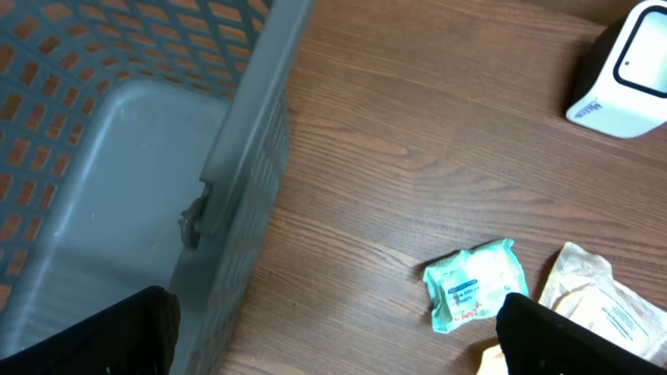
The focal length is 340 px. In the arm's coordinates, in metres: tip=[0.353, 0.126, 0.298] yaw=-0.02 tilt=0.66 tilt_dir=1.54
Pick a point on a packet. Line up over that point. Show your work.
Packet: pixel (471, 279)
Spot straight below the gripper: (330, 269)
Offset right in the image ~ 0.153 m
Offset up in the image ~ -0.008 m
Image right, in the arm's axes = (cos(yaw), sin(yaw)) = (cos(-0.02), sin(-0.02)) = (1.000, -0.020)
Image up, in the arm's axes = (-sin(yaw), cos(yaw)) = (0.020, 1.000)
Move = offset right * image right + offset up * image up = 0.153 * (1.000, -0.020) + (-0.008) * (0.020, 1.000) = (0.153, -0.011) m
New position = tip + move = (0.353, 0.126) + (0.153, -0.011) = (0.506, 0.115) m
Distance to move = sqrt(0.153**2 + (-0.011)**2) = 0.153 m
Lined up already (within 0.02 m)? 0.153 >= 0.02, so no
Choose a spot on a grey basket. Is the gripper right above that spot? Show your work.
Grey basket: pixel (128, 115)
Spot straight below the gripper: (330, 269)
Offset right in the image ~ -0.244 m
Offset up in the image ~ 0.176 m
Image right, in the arm's axes = (cos(yaw), sin(yaw)) = (cos(-0.02), sin(-0.02)) = (1.000, -0.020)
Image up, in the arm's axes = (-sin(yaw), cos(yaw)) = (0.020, 1.000)
Move = offset right * image right + offset up * image up = -0.244 * (1.000, -0.020) + 0.176 * (0.020, 1.000) = (-0.240, 0.181) m
New position = tip + move = (0.353, 0.126) + (-0.240, 0.181) = (0.113, 0.307) m
Distance to move = sqrt((-0.240)**2 + 0.181**2) = 0.301 m
Lined up (within 0.02 m)? 0.301 >= 0.02, so no
